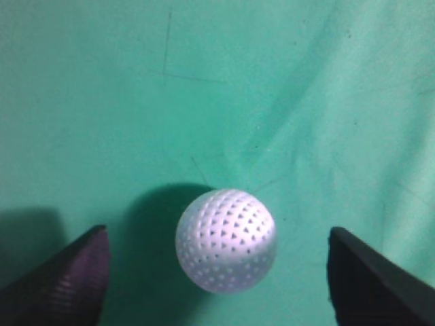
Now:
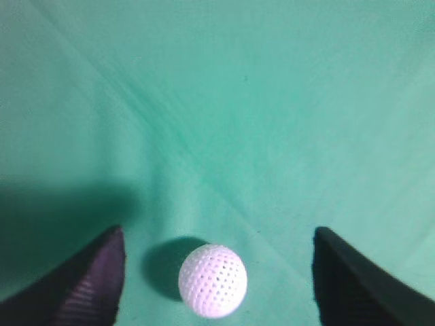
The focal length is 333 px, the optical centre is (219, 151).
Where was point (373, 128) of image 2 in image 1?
out of view
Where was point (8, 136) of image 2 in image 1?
out of view
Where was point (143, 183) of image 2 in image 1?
out of view
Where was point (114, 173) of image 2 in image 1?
out of view
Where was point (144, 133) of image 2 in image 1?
out of view
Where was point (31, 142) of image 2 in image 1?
out of view
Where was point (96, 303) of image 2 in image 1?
on the gripper
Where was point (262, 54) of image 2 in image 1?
out of view
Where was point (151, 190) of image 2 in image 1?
out of view
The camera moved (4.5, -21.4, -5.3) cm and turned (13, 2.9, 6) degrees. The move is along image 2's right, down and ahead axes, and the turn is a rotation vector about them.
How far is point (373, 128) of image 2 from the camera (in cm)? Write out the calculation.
Match in image 1: out of view, so can't triangulate
Depth ≈ 24.3 cm
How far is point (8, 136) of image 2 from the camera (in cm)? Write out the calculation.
Match in image 1: out of view, so can't triangulate
Depth ≈ 24.3 cm
